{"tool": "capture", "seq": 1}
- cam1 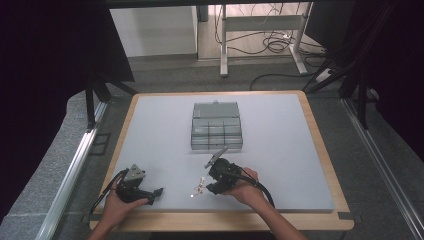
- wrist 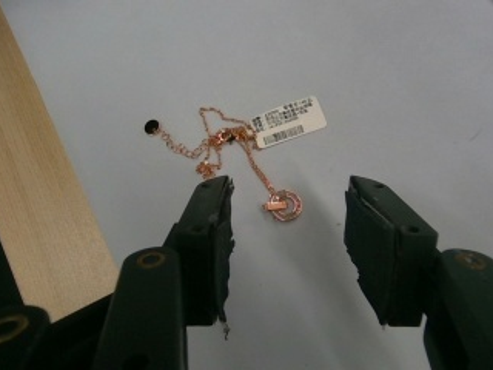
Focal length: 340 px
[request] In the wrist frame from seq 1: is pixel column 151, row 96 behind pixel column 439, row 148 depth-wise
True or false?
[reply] True
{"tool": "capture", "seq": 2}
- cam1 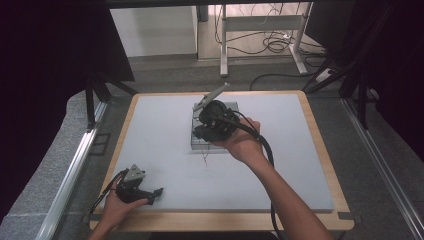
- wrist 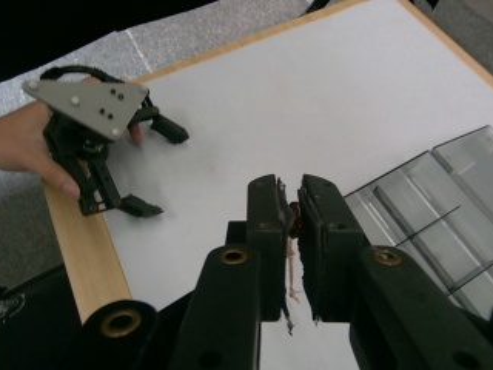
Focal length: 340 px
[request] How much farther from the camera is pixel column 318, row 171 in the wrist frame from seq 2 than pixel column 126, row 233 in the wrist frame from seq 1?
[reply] 238 millimetres
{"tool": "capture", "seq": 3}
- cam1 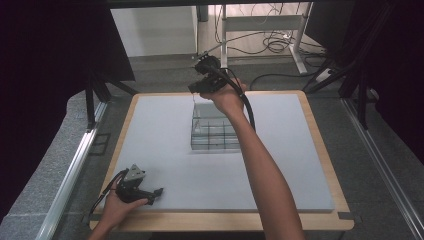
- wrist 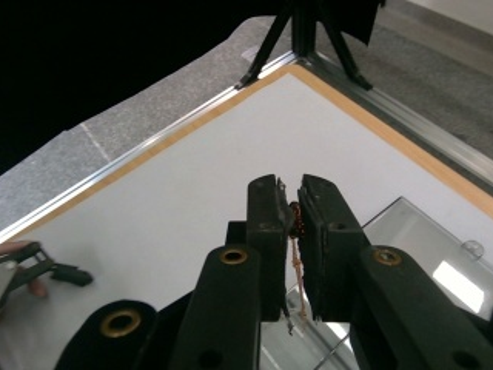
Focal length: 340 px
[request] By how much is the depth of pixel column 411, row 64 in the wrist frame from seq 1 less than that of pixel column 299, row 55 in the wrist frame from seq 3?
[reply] 1402 millimetres
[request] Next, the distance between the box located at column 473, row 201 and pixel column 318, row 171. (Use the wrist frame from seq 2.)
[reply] 168 millimetres
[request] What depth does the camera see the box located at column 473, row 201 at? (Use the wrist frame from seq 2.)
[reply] 347 millimetres
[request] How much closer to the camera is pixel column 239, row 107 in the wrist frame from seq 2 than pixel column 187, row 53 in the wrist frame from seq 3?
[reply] 918 millimetres
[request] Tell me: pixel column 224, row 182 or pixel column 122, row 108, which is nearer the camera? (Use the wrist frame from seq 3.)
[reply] Pixel column 224, row 182
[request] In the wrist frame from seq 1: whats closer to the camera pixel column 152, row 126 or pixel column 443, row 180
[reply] Pixel column 443, row 180
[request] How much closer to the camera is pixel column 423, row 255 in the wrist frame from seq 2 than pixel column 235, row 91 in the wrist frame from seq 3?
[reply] 1133 millimetres
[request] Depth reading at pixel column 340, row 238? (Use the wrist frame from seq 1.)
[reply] 130 millimetres
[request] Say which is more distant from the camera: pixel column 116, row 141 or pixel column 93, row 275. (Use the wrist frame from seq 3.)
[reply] Pixel column 116, row 141
